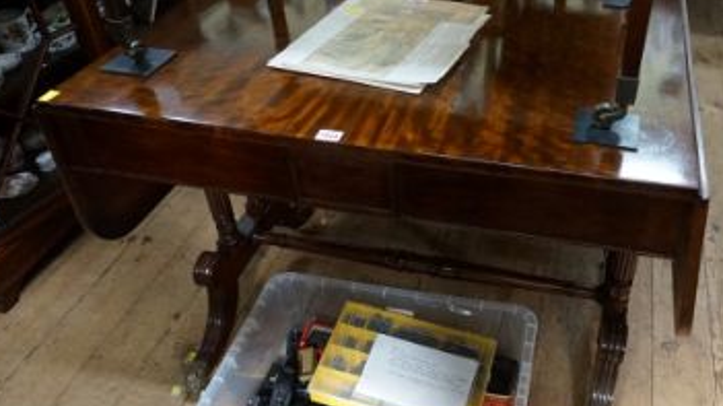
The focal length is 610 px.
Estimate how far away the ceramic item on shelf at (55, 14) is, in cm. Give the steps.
Endpoints: (50, 3), (62, 31)
Physical size ≈ 8.7 cm
Size in pixels = sqrt((62 - 50)^2 + (31 - 3)^2) = 30 px
Distance = focal length * physical size / size in pixels = 610 * 8.7 / 30 = 176.9 cm
